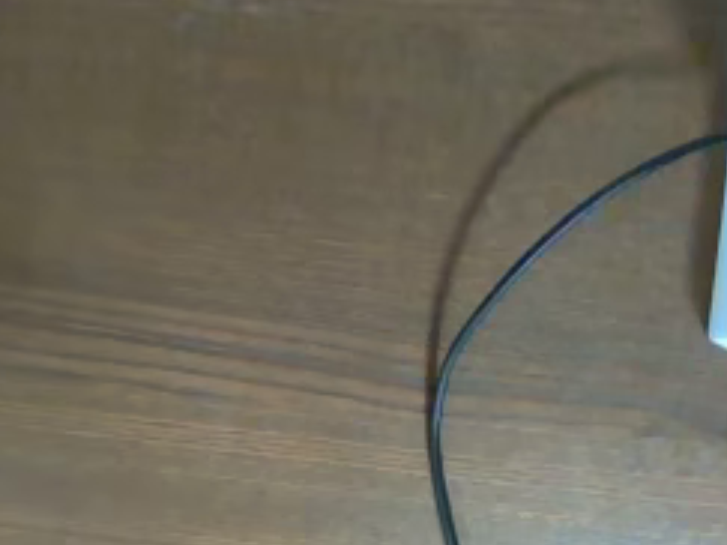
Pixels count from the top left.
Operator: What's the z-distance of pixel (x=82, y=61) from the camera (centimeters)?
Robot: 42.1 cm.
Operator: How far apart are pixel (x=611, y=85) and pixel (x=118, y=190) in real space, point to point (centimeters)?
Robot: 22.1 cm.
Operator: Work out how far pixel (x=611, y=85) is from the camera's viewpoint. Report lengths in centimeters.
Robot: 44.0 cm.
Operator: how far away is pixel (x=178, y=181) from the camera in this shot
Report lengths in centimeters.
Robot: 42.3 cm.
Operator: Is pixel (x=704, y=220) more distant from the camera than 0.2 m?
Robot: Yes.
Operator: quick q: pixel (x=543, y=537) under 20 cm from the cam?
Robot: No.
